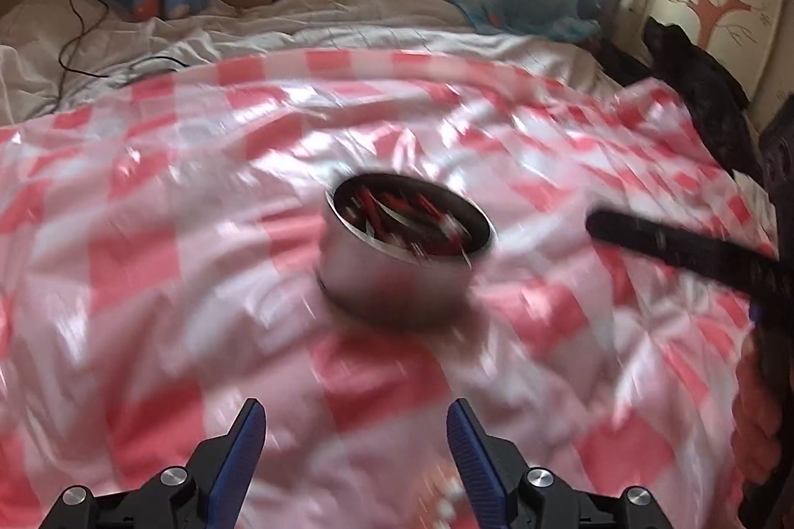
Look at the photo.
Can you estimate how wide the metal tin at pixel 374,280 actually is?
=> The metal tin at pixel 374,280 is approximately 0.079 m in width.
